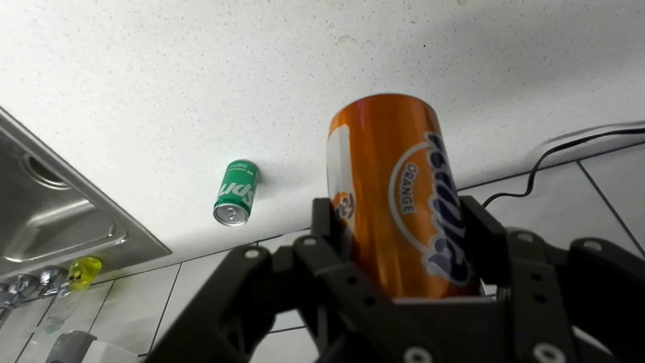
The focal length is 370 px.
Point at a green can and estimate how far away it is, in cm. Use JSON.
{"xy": [237, 189], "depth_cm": 55.6}
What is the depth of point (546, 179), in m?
0.584
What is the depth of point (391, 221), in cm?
13.0
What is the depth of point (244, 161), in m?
0.608
